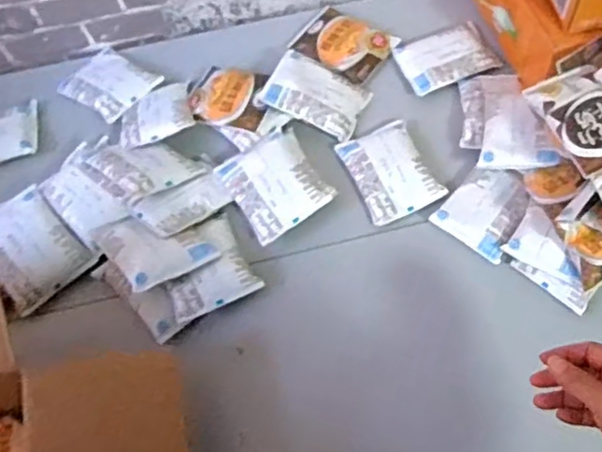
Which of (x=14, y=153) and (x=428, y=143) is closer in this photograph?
(x=428, y=143)

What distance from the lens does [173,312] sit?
2.420 ft

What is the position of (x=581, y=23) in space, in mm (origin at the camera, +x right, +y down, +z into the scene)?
(333, -239, 692)

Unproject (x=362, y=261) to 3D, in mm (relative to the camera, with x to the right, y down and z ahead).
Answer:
(78, 44, 758)

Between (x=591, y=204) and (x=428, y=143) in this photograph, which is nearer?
(x=591, y=204)

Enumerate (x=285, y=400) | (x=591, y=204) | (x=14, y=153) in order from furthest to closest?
(x=14, y=153) → (x=285, y=400) → (x=591, y=204)

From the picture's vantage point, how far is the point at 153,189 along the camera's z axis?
0.79 m

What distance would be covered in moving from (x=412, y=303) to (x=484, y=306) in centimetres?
8.7

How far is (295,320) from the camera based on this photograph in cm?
75.6

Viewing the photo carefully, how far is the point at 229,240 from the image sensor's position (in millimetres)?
767

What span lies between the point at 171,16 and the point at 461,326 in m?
0.61

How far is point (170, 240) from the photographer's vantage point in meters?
0.76

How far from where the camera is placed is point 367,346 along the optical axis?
743mm

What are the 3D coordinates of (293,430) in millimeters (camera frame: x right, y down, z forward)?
(-3, 238, 731)

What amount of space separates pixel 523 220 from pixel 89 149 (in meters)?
0.56

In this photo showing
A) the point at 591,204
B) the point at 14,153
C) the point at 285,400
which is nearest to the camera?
the point at 591,204

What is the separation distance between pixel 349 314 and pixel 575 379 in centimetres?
33.9

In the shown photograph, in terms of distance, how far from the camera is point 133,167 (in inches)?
31.44

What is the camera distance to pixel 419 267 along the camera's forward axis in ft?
2.44

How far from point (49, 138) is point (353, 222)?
439mm

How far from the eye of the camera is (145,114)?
2.879 feet

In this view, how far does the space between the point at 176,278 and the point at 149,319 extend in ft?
0.19

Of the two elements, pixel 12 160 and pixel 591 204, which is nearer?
pixel 591 204
